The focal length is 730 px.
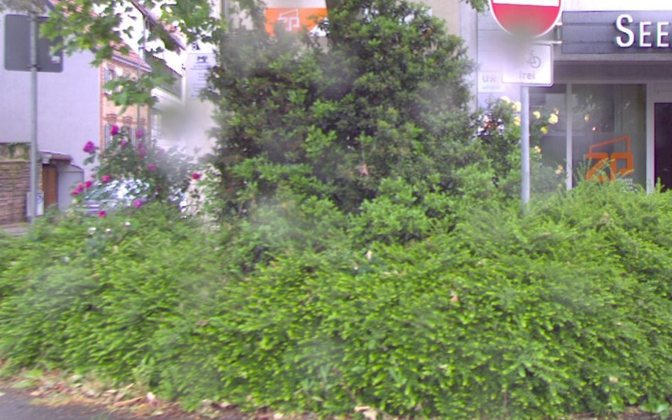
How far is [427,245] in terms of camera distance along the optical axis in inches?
202

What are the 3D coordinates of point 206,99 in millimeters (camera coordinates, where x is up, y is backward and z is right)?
(985, -6717, -1179)

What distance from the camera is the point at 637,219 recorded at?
5.20m

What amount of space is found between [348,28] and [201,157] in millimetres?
1784

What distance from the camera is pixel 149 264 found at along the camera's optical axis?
5455 millimetres

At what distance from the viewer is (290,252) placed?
17.0 ft

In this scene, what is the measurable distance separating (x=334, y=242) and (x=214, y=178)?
1859 millimetres

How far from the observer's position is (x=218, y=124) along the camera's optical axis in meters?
6.28

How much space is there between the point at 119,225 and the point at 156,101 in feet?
3.77

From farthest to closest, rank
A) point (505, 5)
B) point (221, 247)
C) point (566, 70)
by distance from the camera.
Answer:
point (566, 70)
point (221, 247)
point (505, 5)

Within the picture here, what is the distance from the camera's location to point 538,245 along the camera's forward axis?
4.93 meters

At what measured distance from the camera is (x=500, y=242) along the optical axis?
4964 millimetres

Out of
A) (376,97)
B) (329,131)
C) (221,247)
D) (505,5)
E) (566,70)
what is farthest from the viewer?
(566,70)

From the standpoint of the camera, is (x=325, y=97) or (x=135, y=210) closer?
(x=325, y=97)

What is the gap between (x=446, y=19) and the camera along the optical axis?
6188 mm

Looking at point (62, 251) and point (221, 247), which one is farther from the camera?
point (62, 251)

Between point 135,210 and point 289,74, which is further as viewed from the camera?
point 135,210

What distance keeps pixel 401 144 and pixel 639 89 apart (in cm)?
959

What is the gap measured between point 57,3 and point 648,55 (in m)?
8.11

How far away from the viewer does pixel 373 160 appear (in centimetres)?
575

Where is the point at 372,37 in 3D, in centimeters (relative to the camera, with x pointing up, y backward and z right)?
(141, -608, 31)

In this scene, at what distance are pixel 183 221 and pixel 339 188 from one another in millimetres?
1725

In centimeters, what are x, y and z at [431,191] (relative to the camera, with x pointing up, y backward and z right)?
(14, -551, 73)
